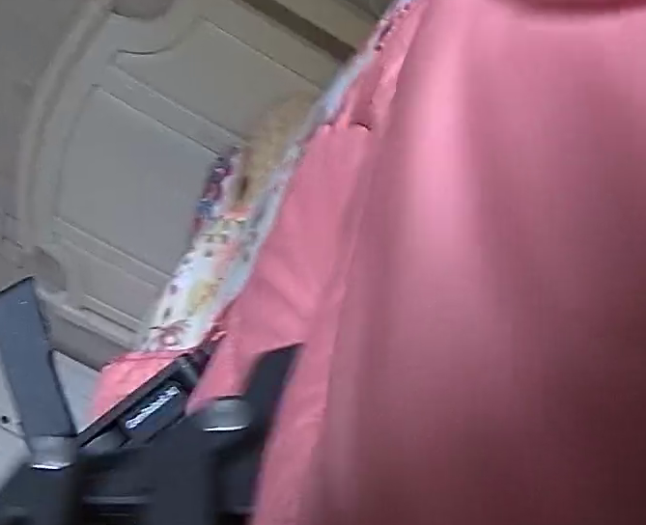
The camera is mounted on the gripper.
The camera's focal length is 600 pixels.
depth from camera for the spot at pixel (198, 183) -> 151.5 centimeters
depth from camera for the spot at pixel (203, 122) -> 138.3 centimeters
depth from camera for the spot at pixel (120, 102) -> 137.6 centimeters
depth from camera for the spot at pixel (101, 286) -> 187.9 centimeters
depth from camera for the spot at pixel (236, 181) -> 122.9 centimeters
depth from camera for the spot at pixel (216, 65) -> 127.2 centimeters
